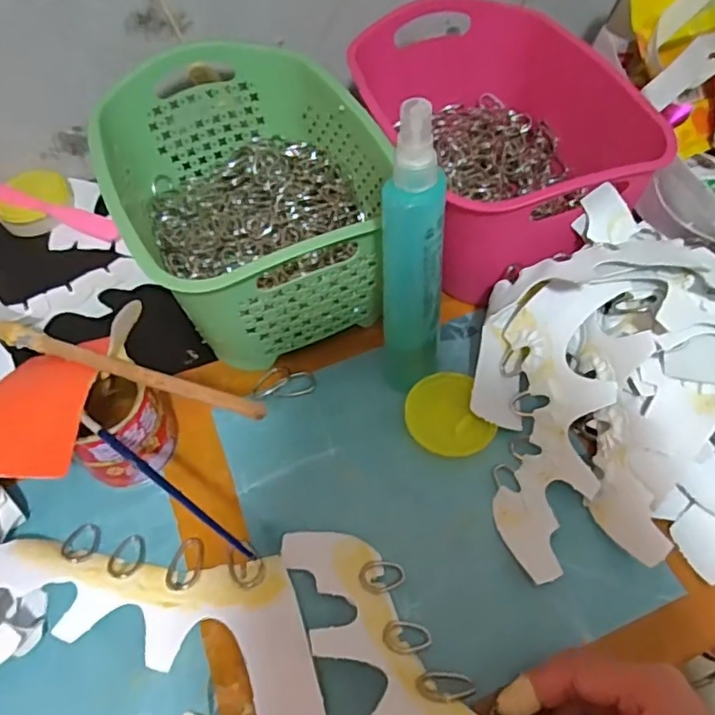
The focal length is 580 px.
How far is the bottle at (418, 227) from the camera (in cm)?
35.8
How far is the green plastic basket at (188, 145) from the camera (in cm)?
48.1
